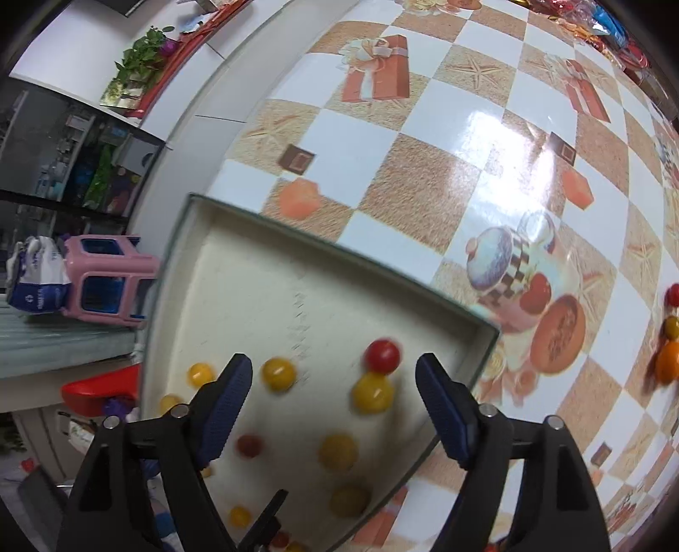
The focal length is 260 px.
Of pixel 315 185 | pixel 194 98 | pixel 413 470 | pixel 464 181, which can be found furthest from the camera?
pixel 194 98

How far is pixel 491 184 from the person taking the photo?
134 mm

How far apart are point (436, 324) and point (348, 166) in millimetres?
116

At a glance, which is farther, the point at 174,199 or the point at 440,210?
the point at 174,199

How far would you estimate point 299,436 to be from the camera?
162mm

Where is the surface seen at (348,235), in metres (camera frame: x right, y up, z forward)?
(0.009, 0.035, 0.162)

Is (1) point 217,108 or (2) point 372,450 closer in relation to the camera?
(2) point 372,450

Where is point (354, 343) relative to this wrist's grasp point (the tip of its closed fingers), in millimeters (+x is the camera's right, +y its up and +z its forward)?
(11, 5, 24)

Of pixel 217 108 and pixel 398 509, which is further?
pixel 217 108

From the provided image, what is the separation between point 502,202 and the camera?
0.13 metres

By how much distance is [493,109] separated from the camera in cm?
13.1

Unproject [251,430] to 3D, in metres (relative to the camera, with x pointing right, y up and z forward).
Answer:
(-0.063, -0.108, 0.173)

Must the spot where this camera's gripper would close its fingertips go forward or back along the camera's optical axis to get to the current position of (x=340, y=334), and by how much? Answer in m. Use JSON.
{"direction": "forward", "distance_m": 0.026}

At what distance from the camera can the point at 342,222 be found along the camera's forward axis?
0.16 meters

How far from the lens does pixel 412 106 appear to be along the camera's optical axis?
5.88 inches

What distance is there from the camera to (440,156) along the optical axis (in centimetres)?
14.5

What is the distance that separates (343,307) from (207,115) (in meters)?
1.36

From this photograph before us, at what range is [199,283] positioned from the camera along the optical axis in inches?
7.49

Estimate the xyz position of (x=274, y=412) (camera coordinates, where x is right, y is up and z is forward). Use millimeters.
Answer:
(-42, -86, 167)

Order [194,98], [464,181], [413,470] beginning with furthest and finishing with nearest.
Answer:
[194,98]
[464,181]
[413,470]

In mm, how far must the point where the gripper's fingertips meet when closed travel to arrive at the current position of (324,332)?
31

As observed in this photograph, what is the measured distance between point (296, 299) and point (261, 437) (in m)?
0.11

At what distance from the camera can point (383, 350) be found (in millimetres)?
132

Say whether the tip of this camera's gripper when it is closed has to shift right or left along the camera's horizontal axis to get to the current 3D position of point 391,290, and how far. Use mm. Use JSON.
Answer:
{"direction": "right", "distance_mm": 32}

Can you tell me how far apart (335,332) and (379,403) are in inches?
1.97

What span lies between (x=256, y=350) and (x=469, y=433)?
14.4 centimetres

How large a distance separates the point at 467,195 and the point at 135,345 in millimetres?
1493
